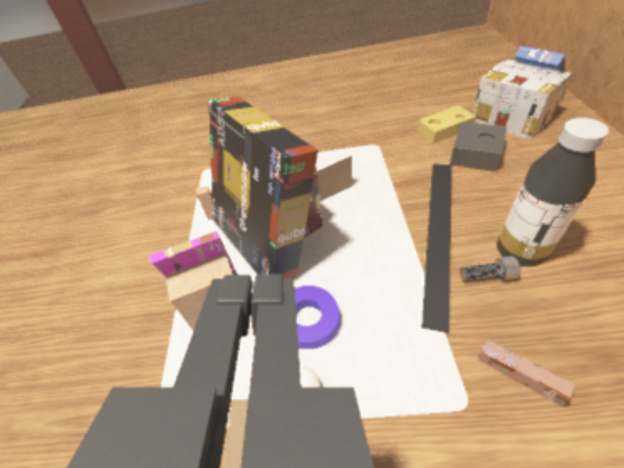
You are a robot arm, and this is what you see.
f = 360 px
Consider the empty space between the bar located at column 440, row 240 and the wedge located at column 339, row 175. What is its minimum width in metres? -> Approx. 0.109 meters
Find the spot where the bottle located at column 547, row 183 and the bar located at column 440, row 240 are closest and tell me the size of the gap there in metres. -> Approx. 0.051 meters
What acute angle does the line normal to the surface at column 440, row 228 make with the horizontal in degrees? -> Approx. 90°
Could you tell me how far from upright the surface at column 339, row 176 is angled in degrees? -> Approx. 0°
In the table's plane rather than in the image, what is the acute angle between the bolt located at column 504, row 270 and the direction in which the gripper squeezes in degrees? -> Approx. 3°
